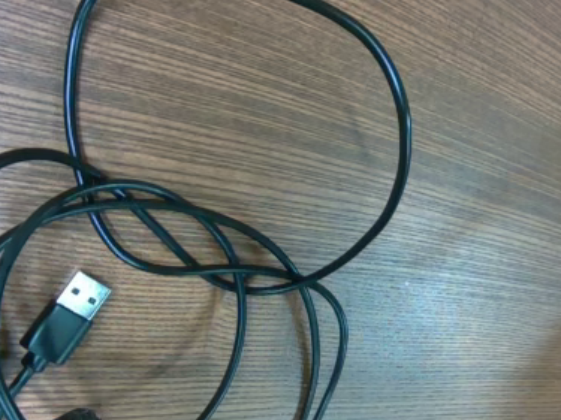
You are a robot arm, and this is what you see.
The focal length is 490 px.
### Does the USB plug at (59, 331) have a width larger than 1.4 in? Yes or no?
no

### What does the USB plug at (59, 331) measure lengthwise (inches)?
1.4 in

